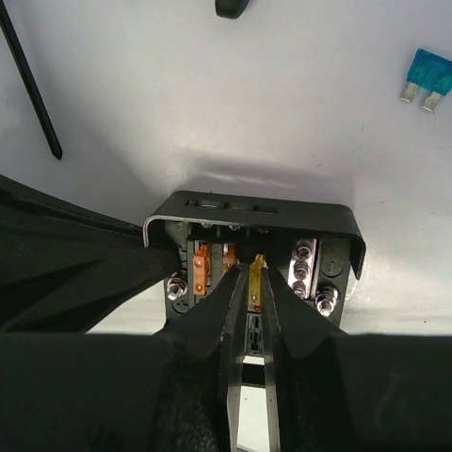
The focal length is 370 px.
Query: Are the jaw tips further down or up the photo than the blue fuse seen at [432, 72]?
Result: down
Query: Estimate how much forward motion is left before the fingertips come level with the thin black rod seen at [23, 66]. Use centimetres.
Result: 6.4cm
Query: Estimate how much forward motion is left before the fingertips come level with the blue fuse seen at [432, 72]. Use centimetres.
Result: 5.4cm
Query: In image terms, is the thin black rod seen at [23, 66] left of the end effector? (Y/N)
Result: Y
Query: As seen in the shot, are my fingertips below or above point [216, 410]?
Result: above
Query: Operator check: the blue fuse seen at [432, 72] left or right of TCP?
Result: right
